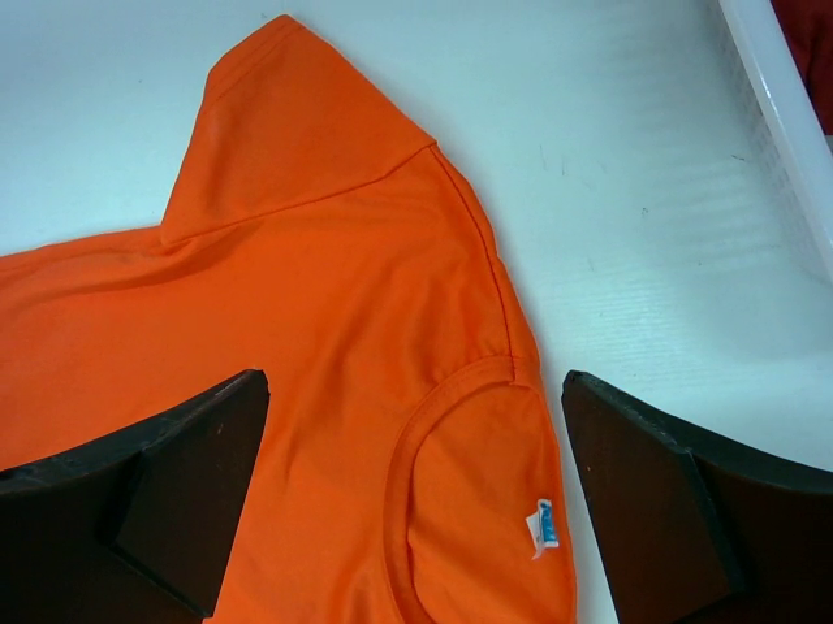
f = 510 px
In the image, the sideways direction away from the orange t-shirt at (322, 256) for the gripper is right.
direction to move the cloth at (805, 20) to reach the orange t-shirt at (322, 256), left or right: left
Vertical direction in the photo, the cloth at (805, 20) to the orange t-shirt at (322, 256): down.
